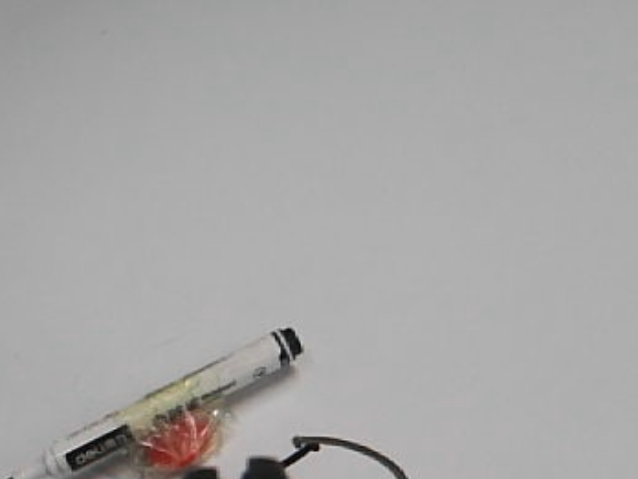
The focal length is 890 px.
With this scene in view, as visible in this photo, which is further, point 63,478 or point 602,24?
point 602,24

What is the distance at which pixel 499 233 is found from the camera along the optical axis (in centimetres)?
42.4

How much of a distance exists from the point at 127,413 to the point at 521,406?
0.158 m

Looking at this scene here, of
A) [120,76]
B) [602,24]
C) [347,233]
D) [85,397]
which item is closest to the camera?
[85,397]

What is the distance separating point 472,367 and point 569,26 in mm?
242

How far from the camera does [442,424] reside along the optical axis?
35.8cm

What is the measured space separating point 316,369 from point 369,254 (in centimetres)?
7.0

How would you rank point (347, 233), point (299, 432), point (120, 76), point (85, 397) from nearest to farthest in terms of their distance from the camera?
point (299, 432)
point (85, 397)
point (347, 233)
point (120, 76)

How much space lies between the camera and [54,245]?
1.616 ft

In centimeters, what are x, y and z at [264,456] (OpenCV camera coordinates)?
(-2.2, 8.8, 36.3)

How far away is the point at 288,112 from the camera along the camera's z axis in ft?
1.749

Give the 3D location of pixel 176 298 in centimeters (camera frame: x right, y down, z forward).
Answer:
(-7.0, 2.9, 43.9)

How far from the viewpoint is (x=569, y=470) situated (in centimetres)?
33.4

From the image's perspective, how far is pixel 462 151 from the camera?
47.1 centimetres

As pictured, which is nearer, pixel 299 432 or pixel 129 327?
pixel 299 432

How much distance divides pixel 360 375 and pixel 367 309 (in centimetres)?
3.7

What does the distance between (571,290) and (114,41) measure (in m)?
0.395

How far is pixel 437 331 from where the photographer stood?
0.392 meters

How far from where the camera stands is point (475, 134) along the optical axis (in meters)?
0.478

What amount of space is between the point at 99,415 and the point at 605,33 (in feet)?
1.110

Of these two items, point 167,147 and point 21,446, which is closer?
point 21,446

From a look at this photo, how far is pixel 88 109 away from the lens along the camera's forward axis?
1.929ft

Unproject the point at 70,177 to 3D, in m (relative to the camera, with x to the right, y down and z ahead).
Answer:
(-0.151, -0.038, 0.537)
